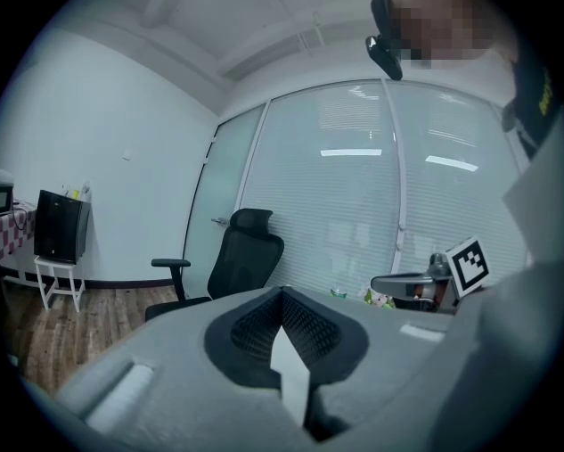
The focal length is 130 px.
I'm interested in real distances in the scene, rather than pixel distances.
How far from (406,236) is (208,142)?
7.552 ft

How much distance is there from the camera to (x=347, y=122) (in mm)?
726

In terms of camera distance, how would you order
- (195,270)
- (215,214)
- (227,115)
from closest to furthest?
(215,214), (195,270), (227,115)

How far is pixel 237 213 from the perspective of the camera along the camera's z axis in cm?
89.4

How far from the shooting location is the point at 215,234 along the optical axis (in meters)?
1.21

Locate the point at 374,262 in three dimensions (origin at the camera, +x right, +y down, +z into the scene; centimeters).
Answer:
(47.0, 18.8, 59.5)

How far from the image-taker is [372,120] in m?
0.64

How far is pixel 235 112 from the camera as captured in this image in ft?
4.51

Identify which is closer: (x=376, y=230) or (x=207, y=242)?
(x=376, y=230)

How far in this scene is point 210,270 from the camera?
120.1cm

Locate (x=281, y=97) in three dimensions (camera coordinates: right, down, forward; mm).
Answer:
(-10, -1321, 1060)

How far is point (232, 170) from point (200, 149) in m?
0.83

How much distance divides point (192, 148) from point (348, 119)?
1780mm

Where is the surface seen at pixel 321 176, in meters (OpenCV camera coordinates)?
(0.243, -0.304, 0.785)

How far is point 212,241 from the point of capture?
1224 millimetres

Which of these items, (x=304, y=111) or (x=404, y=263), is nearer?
(x=404, y=263)

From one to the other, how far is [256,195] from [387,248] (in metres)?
0.92

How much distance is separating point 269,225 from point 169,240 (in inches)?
55.25

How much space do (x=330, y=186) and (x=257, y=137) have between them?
85.1 cm

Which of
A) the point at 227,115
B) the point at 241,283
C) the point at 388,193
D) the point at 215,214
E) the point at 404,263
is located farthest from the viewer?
the point at 227,115

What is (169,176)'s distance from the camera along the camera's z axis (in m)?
1.26

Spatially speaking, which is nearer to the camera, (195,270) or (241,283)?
(241,283)

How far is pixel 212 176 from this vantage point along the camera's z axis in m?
1.40
